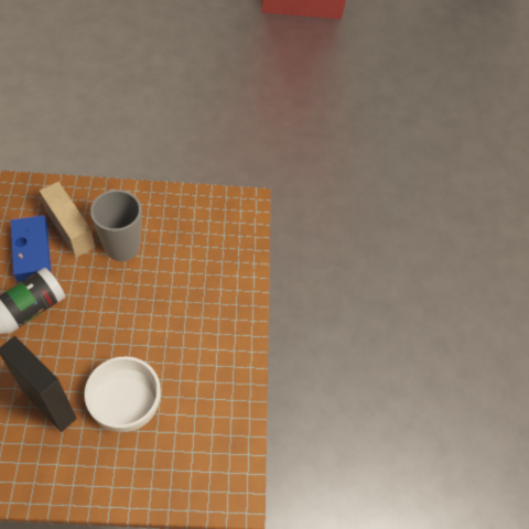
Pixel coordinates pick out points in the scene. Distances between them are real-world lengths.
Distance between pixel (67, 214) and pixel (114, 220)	8 centimetres
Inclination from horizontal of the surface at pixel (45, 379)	1°
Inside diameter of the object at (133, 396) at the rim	11 centimetres
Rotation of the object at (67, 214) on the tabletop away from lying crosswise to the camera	55°
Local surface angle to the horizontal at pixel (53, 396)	90°
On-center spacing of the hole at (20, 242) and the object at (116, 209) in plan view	18 centimetres
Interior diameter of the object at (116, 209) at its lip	8 centimetres
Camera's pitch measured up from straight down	31°
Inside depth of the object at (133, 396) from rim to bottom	4 centimetres
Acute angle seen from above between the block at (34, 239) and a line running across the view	77°
